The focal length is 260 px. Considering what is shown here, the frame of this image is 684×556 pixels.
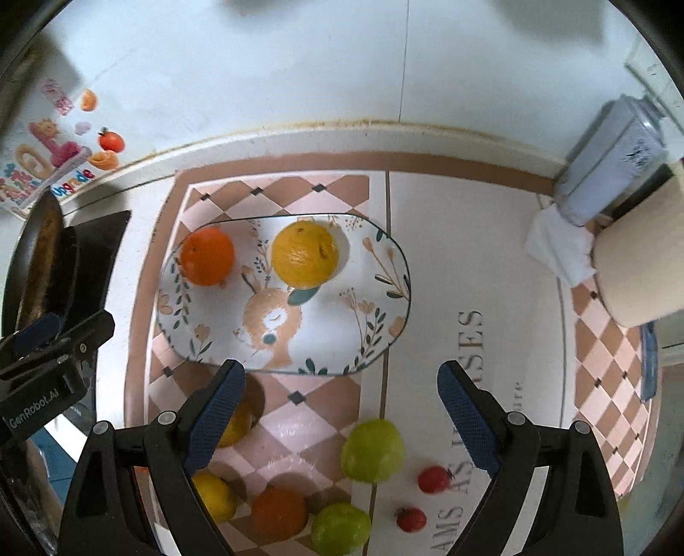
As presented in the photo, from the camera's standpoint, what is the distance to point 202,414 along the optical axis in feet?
0.237

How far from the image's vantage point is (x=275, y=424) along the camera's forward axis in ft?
0.767

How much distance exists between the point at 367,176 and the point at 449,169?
0.361 ft

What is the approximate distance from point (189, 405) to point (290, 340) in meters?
0.174

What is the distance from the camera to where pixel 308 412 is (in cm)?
23.6

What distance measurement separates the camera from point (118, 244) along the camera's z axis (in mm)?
319

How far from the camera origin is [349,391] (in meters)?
0.238

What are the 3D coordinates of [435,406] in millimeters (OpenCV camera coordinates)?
(92, 113, 226)

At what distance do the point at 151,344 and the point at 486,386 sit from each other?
39.1 centimetres

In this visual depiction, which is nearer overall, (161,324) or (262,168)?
(161,324)

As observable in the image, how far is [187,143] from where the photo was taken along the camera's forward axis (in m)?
0.303

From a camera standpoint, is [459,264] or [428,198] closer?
[459,264]

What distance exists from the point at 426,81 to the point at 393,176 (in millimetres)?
129

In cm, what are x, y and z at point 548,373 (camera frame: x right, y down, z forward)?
(23.5, 9.4, 21.9)

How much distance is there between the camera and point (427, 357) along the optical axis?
241 mm

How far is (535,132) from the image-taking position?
23.0 cm

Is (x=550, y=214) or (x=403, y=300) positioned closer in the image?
(x=403, y=300)
